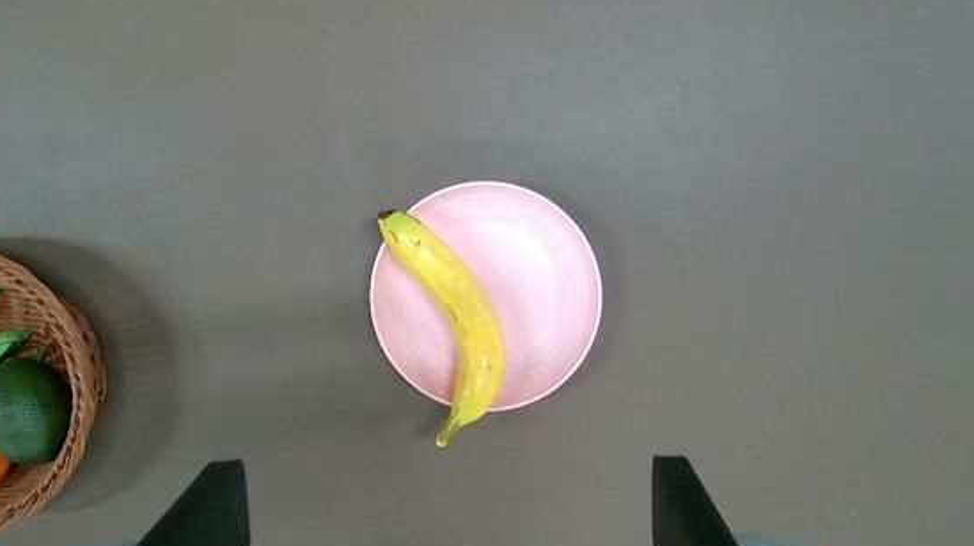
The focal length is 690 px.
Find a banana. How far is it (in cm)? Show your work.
Position in the image: (423, 252)
Endpoints: (426, 225), (477, 417)
Size in pixels = √((477 - 426)² + (417 - 225)²) = 199 px
True size ≈ 16.4 cm
Distance = focal length · true size / size in pixels = 690 · 16.4 / 199 = 56.9 cm
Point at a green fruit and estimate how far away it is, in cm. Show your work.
Position in the image: (23, 403)
Endpoints: (24, 358), (24, 461)
Size in pixels = 461 - 358 = 103 px
True size ≈ 8.2 cm
Distance = focal length · true size / size in pixels = 690 · 8.2 / 103 = 54.9 cm
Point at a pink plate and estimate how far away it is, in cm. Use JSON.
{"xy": [529, 254], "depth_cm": 59.9}
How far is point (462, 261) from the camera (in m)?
0.576
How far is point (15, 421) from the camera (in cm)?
54.1
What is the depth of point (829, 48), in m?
0.587
